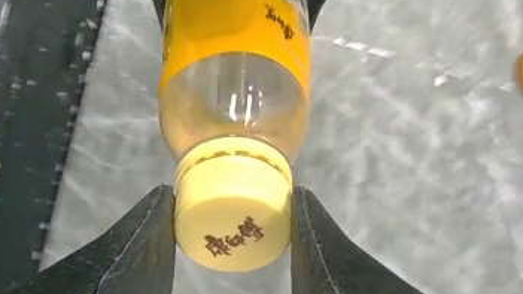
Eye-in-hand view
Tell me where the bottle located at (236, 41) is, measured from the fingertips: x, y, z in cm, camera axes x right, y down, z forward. [0.1, -4.5, 2.0]
